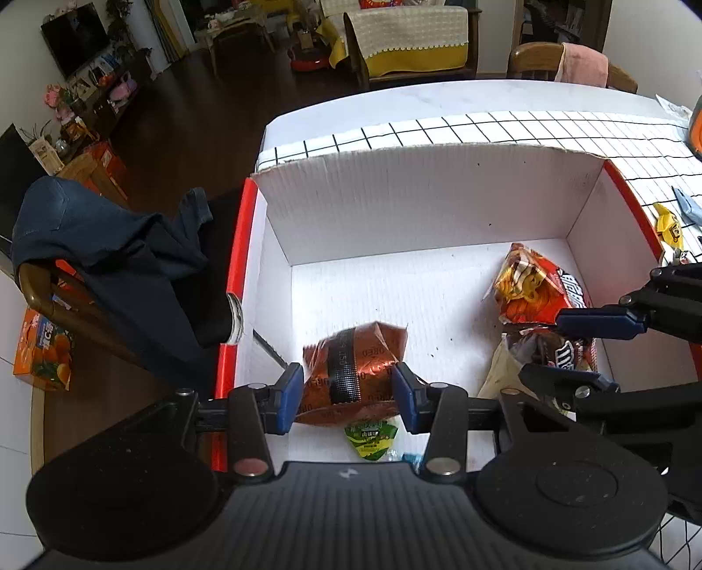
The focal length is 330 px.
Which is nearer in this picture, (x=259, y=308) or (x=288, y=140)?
(x=259, y=308)

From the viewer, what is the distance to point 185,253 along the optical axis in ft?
2.09

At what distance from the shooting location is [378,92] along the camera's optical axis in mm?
444

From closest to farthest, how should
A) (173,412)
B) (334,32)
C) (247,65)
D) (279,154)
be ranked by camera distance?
(173,412), (279,154), (334,32), (247,65)

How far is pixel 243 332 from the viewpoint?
0.527 ft

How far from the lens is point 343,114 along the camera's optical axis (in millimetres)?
417

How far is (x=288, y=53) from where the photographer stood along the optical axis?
2.24 meters

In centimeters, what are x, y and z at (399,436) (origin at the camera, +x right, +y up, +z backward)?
(3.6, -10.0, -21.1)

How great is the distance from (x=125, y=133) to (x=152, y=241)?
255.0 centimetres

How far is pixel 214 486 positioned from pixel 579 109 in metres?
0.65

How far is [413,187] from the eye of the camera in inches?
8.85

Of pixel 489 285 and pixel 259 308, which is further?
pixel 489 285

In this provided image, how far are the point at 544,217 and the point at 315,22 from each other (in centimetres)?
285.3

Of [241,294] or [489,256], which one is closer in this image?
[241,294]

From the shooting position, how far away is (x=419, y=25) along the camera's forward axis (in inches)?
52.32

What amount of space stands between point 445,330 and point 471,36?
2086 millimetres

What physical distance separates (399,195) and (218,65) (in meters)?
3.49

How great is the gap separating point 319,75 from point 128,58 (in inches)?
103.87

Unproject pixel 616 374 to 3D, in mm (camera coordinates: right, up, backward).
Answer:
(221, -68, -196)

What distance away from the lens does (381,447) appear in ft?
0.63

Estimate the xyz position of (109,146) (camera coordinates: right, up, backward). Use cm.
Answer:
(-159.2, 98.0, -161.1)

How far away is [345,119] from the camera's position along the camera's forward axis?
409mm

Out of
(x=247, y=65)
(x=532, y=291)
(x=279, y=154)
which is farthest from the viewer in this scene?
(x=247, y=65)
